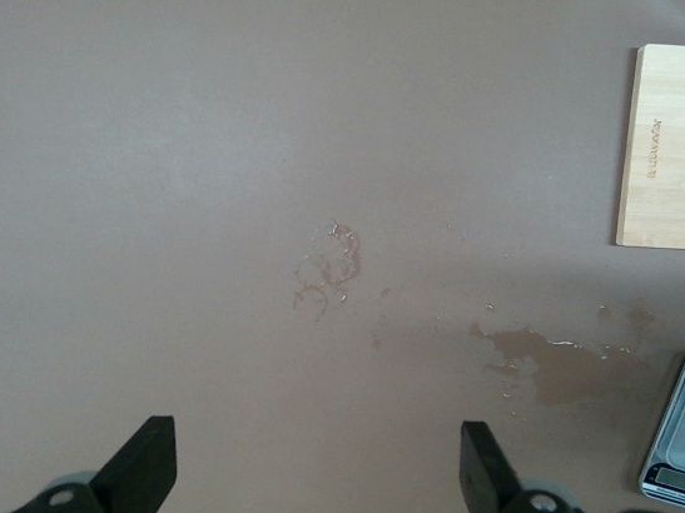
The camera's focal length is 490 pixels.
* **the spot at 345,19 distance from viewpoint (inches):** 22.8
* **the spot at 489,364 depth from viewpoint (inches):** 24.5
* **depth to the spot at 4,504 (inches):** 25.2
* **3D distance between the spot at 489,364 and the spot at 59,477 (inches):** 23.0
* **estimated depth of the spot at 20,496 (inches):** 25.2
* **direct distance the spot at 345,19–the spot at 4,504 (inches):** 30.0
